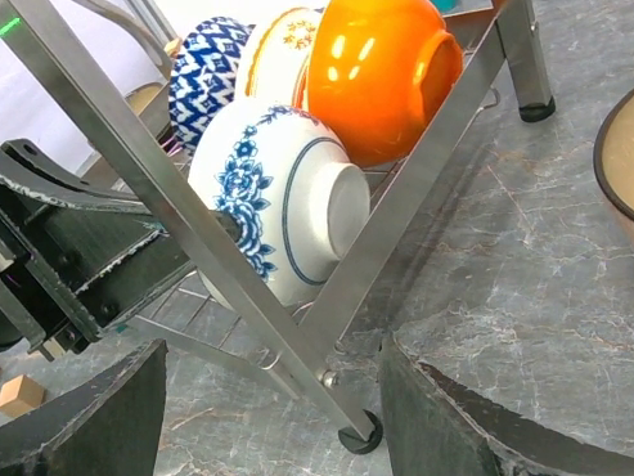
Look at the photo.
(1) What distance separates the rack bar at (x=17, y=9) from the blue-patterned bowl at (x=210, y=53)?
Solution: 26 centimetres or so.
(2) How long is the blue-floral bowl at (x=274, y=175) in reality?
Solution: Roughly 9 centimetres at its longest.
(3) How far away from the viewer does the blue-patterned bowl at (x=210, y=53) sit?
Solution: About 39 centimetres from the camera.
